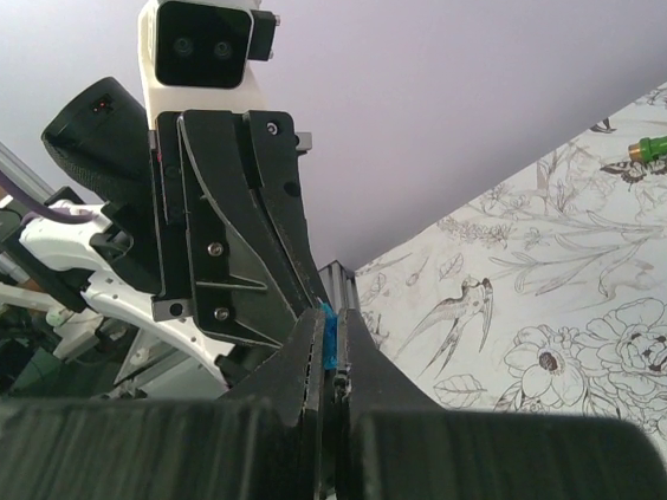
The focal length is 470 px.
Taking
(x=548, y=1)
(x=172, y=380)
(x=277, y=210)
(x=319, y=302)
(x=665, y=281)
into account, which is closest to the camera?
(x=319, y=302)

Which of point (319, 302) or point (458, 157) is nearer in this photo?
point (319, 302)

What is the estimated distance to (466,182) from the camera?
72.7cm

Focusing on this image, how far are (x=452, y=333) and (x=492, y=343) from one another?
0.180ft

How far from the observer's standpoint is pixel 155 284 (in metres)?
0.341

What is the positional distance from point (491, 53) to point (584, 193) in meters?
0.227

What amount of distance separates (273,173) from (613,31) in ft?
2.064

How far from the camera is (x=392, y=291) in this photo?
2.186 ft

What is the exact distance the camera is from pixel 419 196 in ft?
2.432

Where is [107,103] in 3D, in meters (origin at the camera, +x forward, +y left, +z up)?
(0.261, 0.127, 0.082)

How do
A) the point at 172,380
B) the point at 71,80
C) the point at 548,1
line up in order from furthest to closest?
the point at 172,380
the point at 71,80
the point at 548,1

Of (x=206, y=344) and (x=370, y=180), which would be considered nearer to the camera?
(x=206, y=344)

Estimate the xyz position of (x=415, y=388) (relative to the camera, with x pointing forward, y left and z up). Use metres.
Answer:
(0.084, -0.015, -0.025)

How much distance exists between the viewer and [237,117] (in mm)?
218

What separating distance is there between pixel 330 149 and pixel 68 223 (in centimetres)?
40.2

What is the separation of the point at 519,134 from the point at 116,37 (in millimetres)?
576

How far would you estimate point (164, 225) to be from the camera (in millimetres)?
218

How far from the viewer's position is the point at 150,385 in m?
0.891

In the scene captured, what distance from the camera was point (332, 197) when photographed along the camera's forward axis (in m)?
0.744

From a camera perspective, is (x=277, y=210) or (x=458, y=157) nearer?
(x=277, y=210)

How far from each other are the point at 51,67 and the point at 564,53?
69.8 centimetres

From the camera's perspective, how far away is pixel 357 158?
27.98 inches

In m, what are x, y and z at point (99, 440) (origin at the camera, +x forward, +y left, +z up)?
(0.032, 0.016, -0.013)
